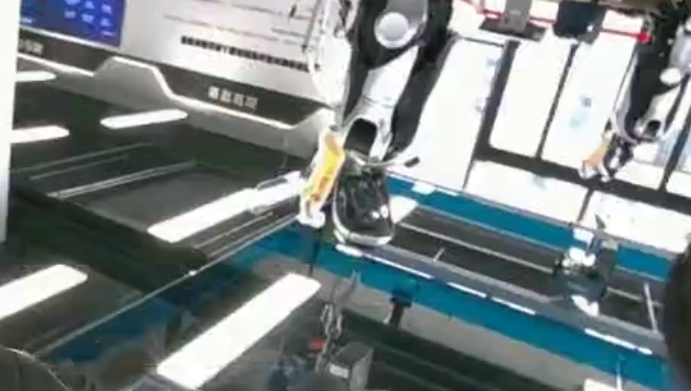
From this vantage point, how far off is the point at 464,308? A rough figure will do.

450 centimetres

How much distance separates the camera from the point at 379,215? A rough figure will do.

206 centimetres

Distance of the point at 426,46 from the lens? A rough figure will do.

179 centimetres

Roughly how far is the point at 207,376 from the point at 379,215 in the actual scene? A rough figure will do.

116 centimetres

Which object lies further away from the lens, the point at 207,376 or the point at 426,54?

the point at 207,376

